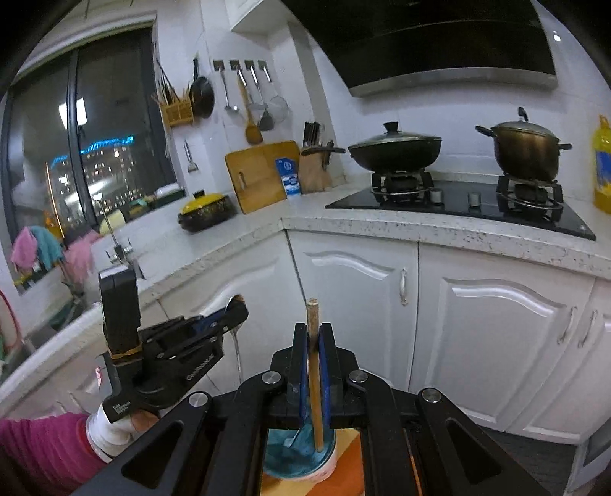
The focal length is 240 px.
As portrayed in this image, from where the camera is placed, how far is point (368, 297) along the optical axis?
66.5 cm

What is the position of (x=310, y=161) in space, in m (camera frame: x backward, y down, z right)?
(-0.962, -0.484, 0.013)

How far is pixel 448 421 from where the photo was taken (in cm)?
5.2

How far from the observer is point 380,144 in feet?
1.86

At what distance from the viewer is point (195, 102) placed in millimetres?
789

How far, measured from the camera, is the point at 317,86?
2.983 feet

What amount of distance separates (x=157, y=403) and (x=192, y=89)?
120.4 centimetres

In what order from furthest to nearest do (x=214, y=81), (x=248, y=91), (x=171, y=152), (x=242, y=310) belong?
(x=171, y=152) > (x=248, y=91) > (x=214, y=81) > (x=242, y=310)

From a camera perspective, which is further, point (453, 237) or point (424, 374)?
point (424, 374)

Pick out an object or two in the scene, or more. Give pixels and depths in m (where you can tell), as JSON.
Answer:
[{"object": "wooden chopstick", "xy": [315, 381]}, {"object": "white holder", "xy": [302, 454], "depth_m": 0.245}]

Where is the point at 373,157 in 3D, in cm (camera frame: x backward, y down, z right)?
(-63.1, -34.2, 19.7)

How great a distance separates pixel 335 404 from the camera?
2.75 inches

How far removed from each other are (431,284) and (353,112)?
2.963ft

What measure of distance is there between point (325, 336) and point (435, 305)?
514 millimetres

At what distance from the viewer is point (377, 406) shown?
0.211ft

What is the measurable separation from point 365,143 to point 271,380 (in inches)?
26.98

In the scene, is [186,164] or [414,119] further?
[186,164]

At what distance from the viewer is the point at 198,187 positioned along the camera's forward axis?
1.03 metres
